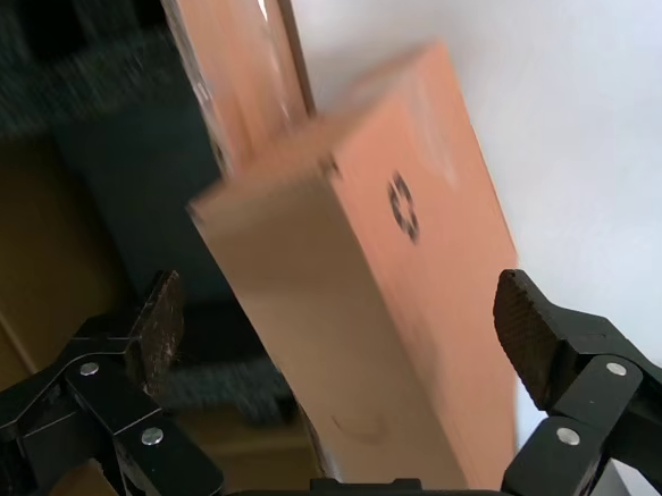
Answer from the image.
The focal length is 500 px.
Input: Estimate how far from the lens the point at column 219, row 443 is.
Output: Somewhere near 447 mm.
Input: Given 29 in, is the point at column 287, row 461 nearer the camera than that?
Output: Yes
